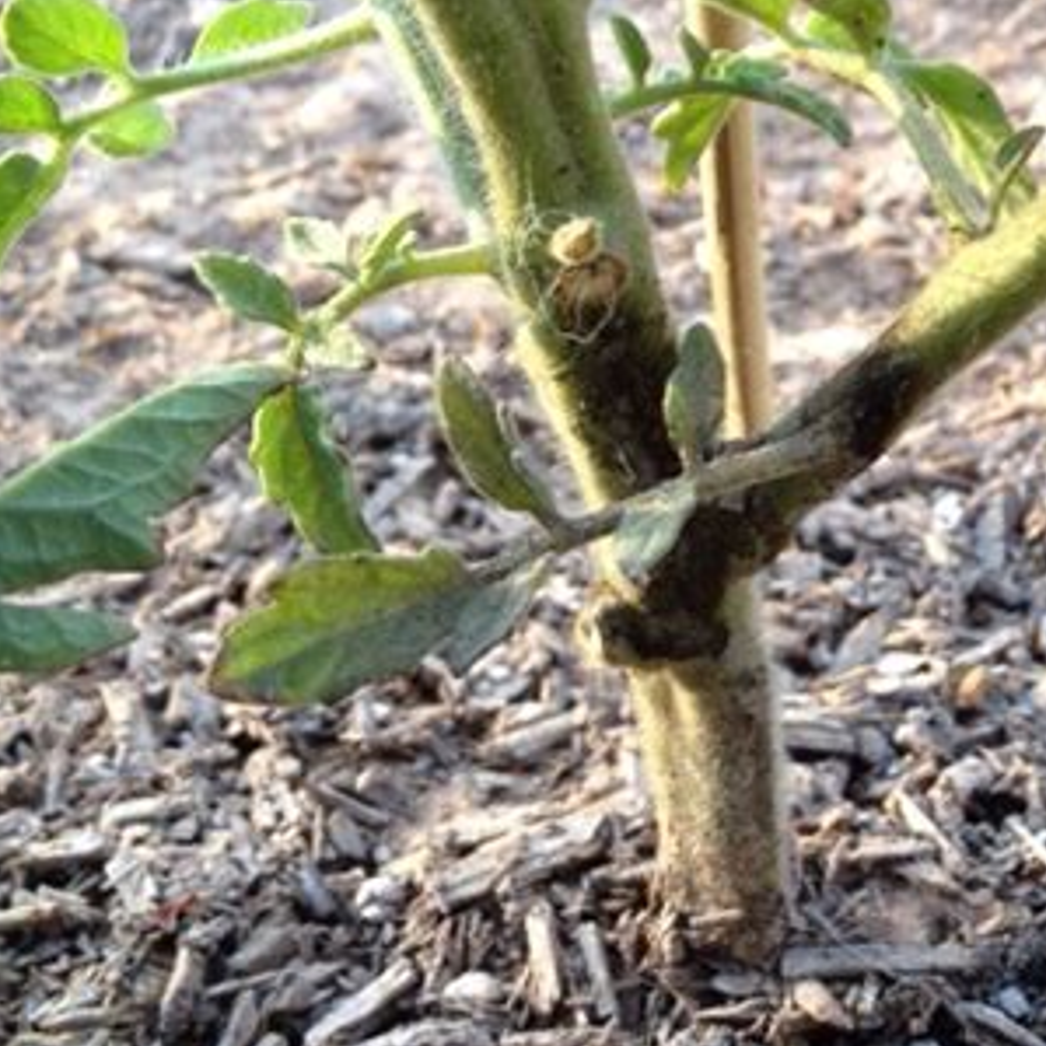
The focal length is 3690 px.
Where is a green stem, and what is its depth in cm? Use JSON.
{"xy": [232, 68], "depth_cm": 52.2}
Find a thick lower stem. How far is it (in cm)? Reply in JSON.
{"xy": [718, 788], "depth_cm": 60.7}
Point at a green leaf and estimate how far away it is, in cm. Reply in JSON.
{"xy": [365, 624], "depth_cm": 49.2}
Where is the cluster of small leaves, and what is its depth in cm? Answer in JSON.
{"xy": [893, 82], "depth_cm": 53.9}
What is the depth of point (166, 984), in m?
0.644
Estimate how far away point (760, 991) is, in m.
0.626
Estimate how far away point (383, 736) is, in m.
0.708
